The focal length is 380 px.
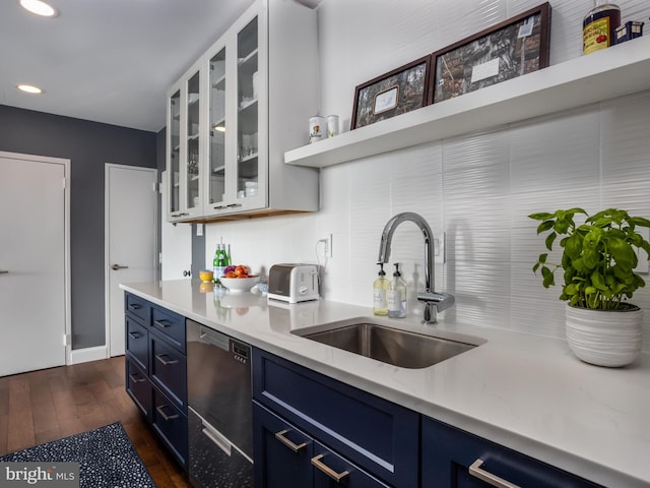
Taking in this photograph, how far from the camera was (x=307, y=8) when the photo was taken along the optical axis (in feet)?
6.46

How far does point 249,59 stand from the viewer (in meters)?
1.99

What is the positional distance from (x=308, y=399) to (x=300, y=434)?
11 cm

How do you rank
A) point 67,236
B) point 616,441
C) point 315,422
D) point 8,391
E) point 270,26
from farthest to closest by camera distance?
point 67,236, point 8,391, point 270,26, point 315,422, point 616,441

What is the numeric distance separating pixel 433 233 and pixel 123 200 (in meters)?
3.52

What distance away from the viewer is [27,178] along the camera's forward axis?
3.40 metres

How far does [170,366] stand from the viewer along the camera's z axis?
73.0 inches

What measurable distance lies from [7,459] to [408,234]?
2351mm

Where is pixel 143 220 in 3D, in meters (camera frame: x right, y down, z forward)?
(-1.92, -0.25, 4.04)

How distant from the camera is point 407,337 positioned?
53.4 inches

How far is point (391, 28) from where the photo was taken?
1.63 m

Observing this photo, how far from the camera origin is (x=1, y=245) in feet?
10.7

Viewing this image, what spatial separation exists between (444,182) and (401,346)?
2.05ft

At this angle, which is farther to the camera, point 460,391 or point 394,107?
point 394,107

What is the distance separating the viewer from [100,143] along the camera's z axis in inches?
149

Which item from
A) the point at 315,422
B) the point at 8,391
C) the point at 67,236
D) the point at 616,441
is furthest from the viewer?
the point at 67,236

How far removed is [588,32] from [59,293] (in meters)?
4.18

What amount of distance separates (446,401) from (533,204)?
0.77 meters

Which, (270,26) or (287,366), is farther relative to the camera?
(270,26)

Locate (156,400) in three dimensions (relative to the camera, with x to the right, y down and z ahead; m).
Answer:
(-0.92, 0.85, 2.08)

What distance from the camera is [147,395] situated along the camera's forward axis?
2.20m

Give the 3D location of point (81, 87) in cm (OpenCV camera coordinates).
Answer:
(-188, -121, 295)

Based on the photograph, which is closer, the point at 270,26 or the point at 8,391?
the point at 270,26
